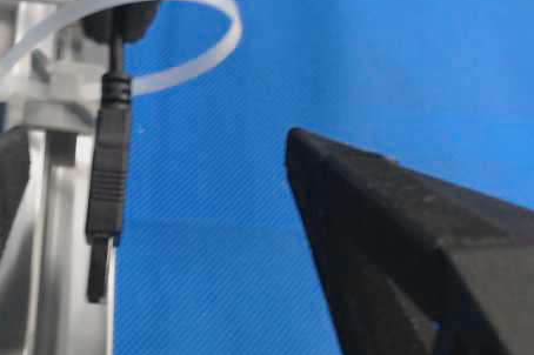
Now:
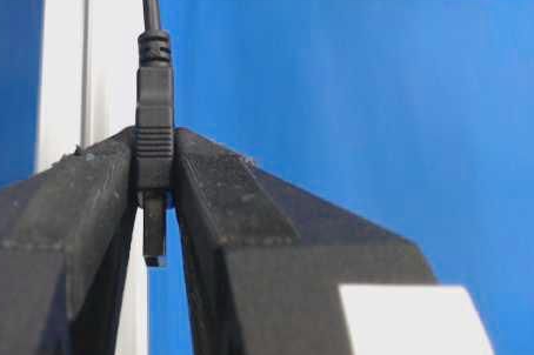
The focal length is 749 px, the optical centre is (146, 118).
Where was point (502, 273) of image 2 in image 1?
out of view
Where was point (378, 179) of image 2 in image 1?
out of view
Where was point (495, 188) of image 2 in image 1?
out of view
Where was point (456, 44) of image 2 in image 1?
hidden
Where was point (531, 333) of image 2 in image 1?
out of view
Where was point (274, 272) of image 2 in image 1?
on the gripper
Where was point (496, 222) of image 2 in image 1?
out of view
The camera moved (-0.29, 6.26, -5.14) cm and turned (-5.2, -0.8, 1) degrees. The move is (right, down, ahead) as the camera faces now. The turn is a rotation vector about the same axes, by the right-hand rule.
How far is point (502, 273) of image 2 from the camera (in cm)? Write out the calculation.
In image 1: out of view, so can't triangulate
Estimated depth ≈ 22.2 cm
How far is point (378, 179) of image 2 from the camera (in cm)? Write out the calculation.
In image 1: out of view, so can't triangulate
Estimated depth ≈ 23.2 cm
